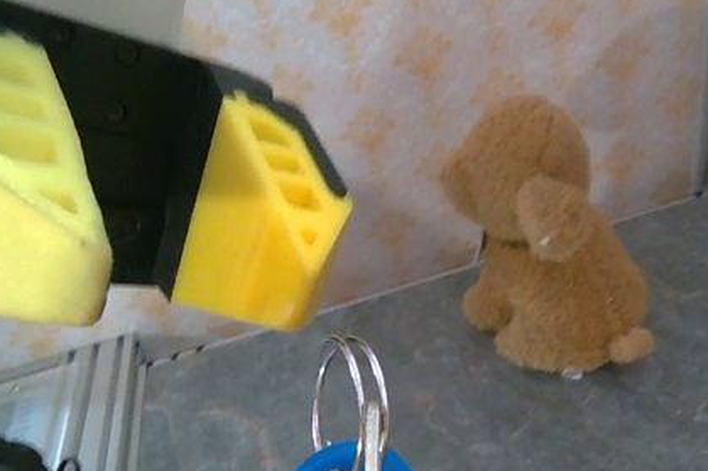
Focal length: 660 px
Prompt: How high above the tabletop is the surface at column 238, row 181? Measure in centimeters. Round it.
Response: 37cm

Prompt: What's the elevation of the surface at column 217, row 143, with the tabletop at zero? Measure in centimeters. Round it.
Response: 37cm

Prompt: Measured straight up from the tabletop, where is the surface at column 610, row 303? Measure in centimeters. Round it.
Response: 7cm

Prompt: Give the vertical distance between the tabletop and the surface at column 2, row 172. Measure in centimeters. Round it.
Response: 40cm

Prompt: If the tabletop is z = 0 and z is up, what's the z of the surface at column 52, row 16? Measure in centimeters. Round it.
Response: 41cm

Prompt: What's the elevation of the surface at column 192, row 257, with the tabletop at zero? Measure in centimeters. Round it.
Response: 35cm

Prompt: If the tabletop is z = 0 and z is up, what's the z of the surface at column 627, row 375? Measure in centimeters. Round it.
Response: 0cm

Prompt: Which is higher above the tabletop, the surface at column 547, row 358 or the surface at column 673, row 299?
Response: The surface at column 547, row 358

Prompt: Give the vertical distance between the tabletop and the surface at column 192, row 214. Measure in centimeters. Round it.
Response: 36cm

